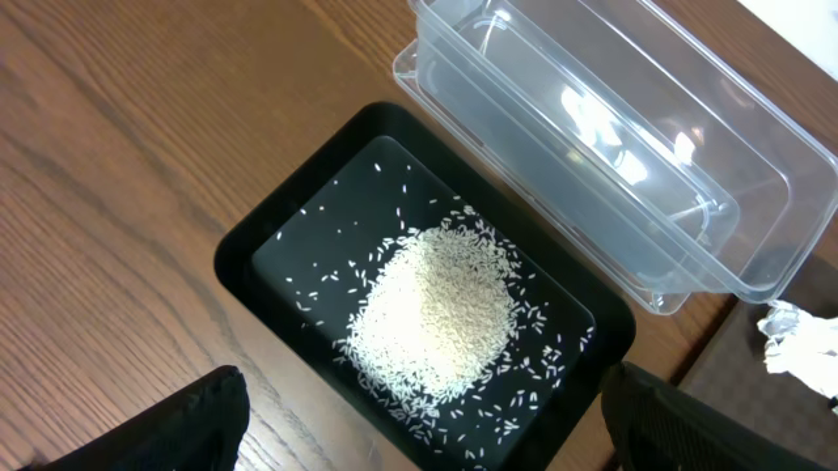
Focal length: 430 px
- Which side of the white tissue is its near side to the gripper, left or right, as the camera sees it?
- Left
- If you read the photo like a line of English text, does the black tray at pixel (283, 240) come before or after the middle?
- Before
